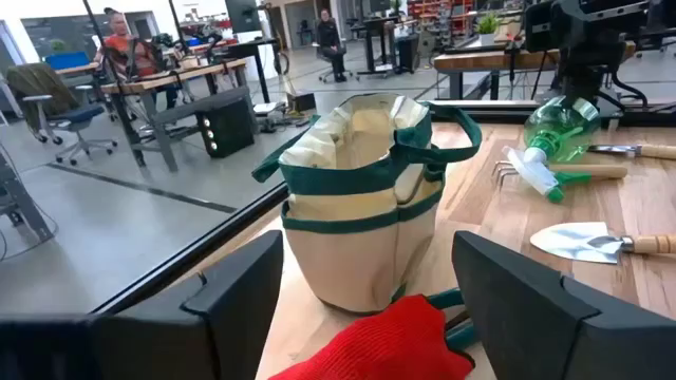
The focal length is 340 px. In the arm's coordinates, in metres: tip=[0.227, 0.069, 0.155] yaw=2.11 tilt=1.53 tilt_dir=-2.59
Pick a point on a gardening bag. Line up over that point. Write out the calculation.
Gardening bag: pixel (354, 226)
Going straight down, the gripper lands: below the image
Error right in the image ≈ -0.007 m
Error up in the image ≈ 0.121 m
Image right, in the arm's axes = (cos(yaw), sin(yaw)) = (cos(2.11), sin(2.11)) = (-0.513, 0.858)
Image up, in the arm's axes = (-sin(yaw), cos(yaw)) = (-0.858, -0.513)
Move = error right · image right + error up · image up = -0.007 · (-0.513, 0.858) + 0.121 · (-0.858, -0.513) = (-0.100, -0.068) m
Goal = tip + move = (0.227, 0.069) + (-0.100, -0.068) = (0.127, 0.001) m
Distance to move = √((-0.100)² + (-0.068)²) = 0.121 m
Lined up before moving (within 0.02 m)? 0.121 ≥ 0.02, so no
